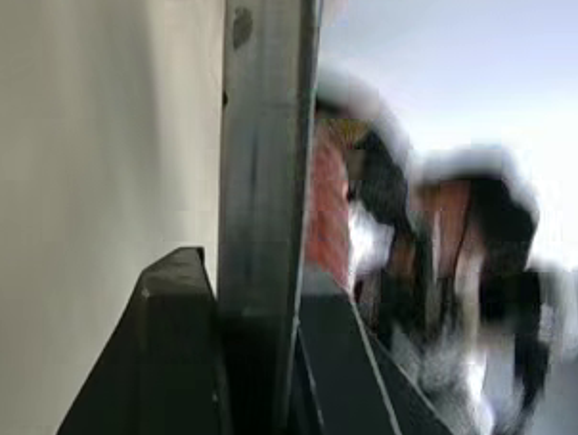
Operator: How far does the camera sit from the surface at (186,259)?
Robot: The depth is 8.1 centimeters.
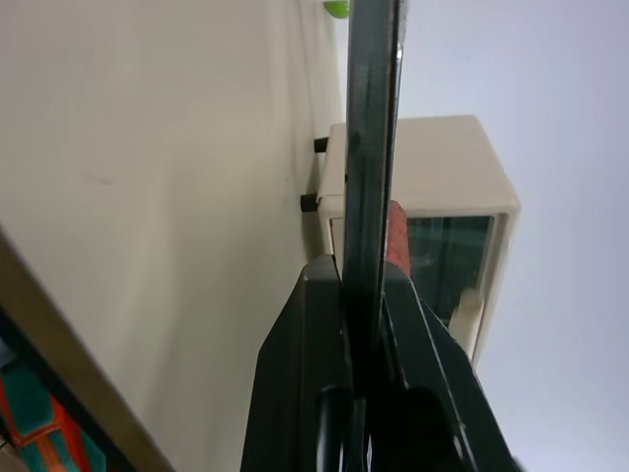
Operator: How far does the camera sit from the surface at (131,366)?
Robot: The depth is 8.8 centimeters.
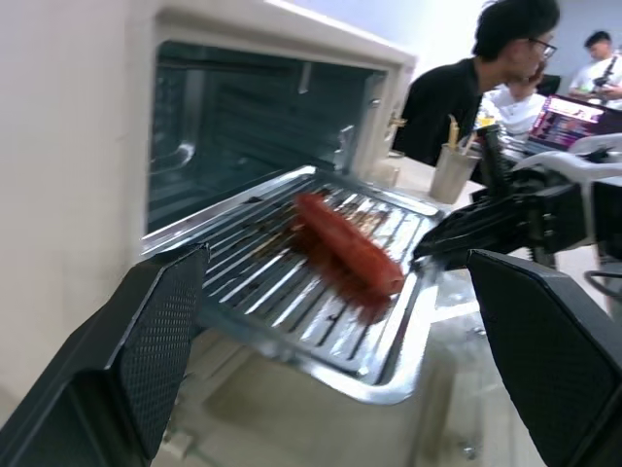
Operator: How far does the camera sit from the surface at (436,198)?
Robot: The depth is 65.0 centimeters.
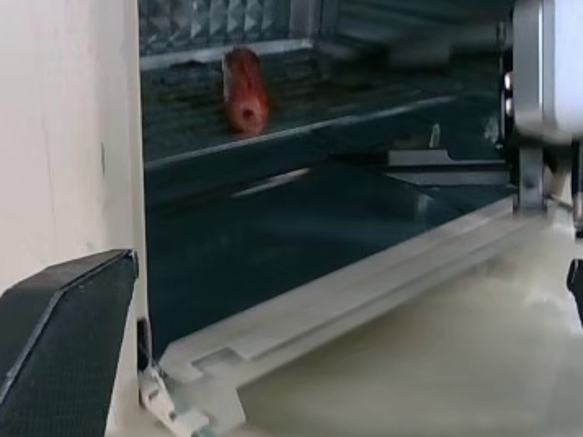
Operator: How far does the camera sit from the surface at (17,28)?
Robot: The depth is 16.5 centimeters.
